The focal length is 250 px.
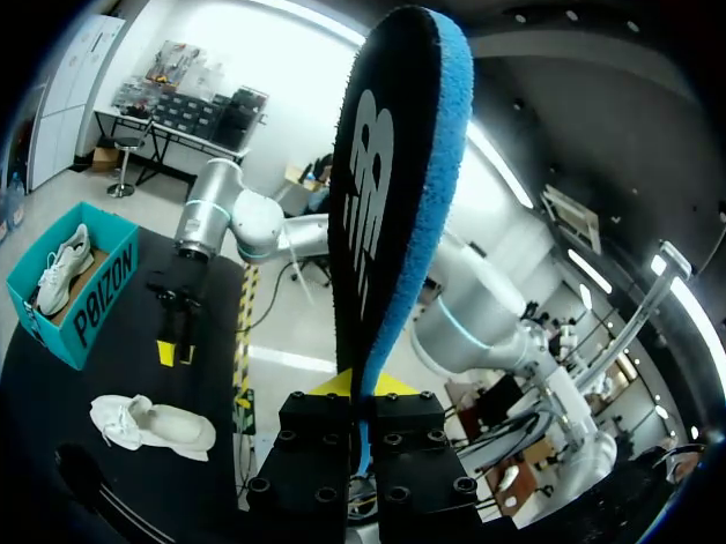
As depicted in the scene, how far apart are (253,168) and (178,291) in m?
2.79

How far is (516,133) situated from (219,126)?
378.2 cm

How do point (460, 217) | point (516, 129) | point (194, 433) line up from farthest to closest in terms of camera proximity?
1. point (460, 217)
2. point (516, 129)
3. point (194, 433)

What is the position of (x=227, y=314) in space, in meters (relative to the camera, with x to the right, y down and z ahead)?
(-0.416, 0.129, 0.658)

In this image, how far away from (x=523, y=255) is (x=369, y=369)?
542.4 cm

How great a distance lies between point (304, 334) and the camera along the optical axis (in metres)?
1.87

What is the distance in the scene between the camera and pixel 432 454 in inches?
2.35

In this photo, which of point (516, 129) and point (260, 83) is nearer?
point (260, 83)

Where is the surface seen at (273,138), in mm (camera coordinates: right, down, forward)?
(-1042, -1565, 2400)

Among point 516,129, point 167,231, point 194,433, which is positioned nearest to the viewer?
point 194,433

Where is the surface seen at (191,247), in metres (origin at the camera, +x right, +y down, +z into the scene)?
(-0.280, -0.041, 0.327)

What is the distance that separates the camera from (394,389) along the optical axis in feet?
0.29

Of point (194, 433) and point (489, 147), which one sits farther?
point (489, 147)

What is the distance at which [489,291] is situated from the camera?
300 mm

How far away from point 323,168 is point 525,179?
3.10 metres

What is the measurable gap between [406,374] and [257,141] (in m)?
3.00

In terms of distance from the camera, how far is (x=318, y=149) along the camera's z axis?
262.9cm

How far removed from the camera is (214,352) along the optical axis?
1.748ft

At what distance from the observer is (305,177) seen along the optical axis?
2474 mm

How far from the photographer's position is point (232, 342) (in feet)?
1.97

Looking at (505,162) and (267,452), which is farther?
(505,162)

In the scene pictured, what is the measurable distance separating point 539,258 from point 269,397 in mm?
5649

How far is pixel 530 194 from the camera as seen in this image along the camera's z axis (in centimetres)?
322.7
